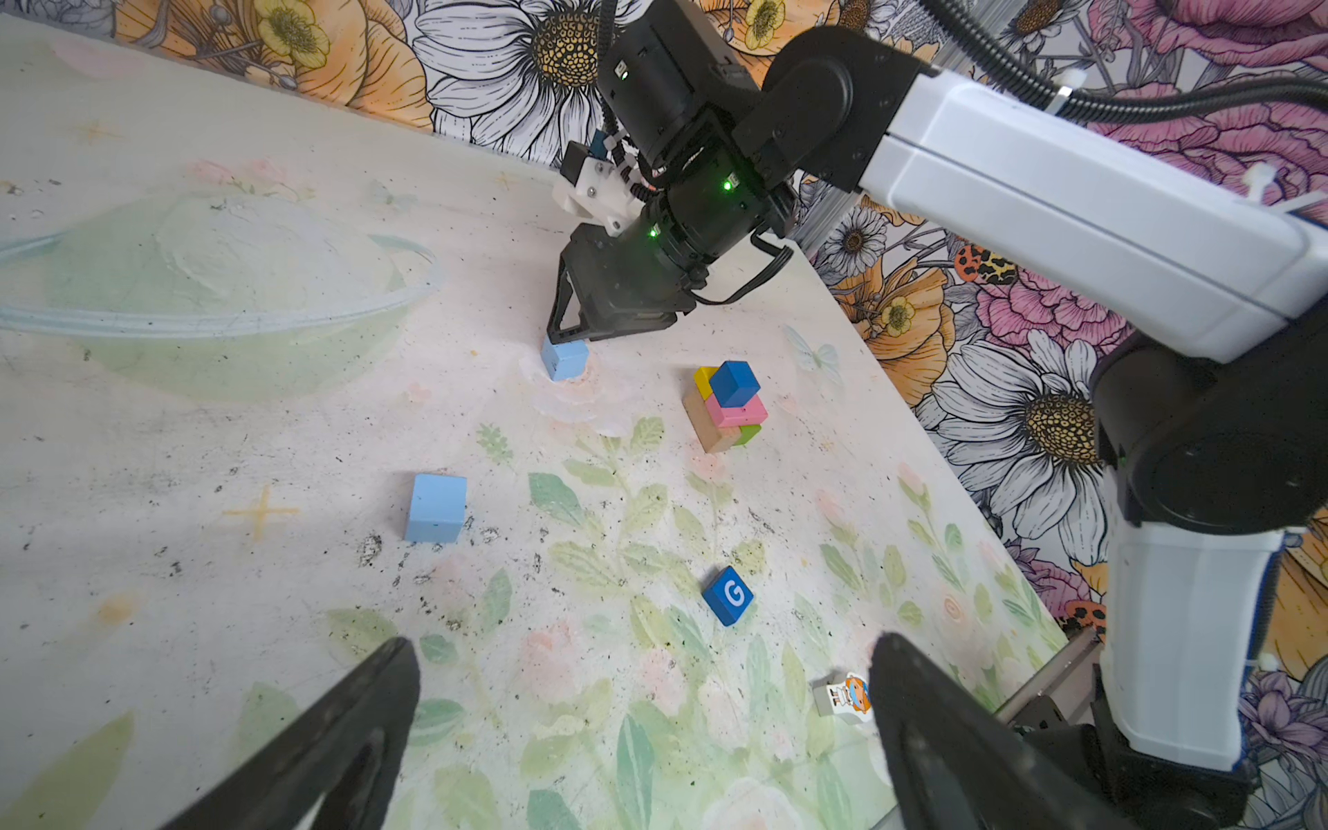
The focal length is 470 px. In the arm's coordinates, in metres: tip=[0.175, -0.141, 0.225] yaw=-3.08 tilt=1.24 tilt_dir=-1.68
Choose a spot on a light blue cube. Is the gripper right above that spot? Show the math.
Light blue cube: at (436, 523)
Where the gripper would land: (448, 782)
Offset right in the image ≈ -0.043 m
Offset up in the image ≈ 0.112 m
Image right, in the arm's axes = (cos(yaw), sin(yaw)) = (cos(-3.08), sin(-3.08)) = (-0.998, -0.062)
Image up, in the arm's axes = (-sin(yaw), cos(yaw)) = (0.062, -0.998)
Move = offset right × image right + offset up × image up = -0.043 × (-0.998, -0.062) + 0.112 × (0.062, -0.998) = (0.050, -0.109) m
New position = tip + move = (0.175, -0.141) + (0.050, -0.109) = (0.225, -0.250) m
Distance to move = √(0.050² + (-0.109)²) = 0.120 m
Lined up (within 0.02 m)? 0.120 ≥ 0.02, so no
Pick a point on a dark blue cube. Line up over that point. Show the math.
Dark blue cube: at (726, 595)
Where the gripper would land: (448, 782)
Offset right in the image ≈ 0.172 m
Offset up in the image ≈ 0.112 m
Image right, in the arm's axes = (cos(yaw), sin(yaw)) = (cos(-3.08), sin(-3.08)) = (-0.998, -0.062)
Image up, in the arm's axes = (-sin(yaw), cos(yaw)) = (0.062, -0.998)
Move = offset right × image right + offset up × image up = 0.172 × (-0.998, -0.062) + 0.112 × (0.062, -0.998) = (-0.165, -0.122) m
New position = tip + move = (0.175, -0.141) + (-0.165, -0.122) = (0.010, -0.263) m
Distance to move = √((-0.165)² + (-0.122)²) = 0.205 m
Already lined up (within 0.02 m)? 0.205 ≥ 0.02, so no
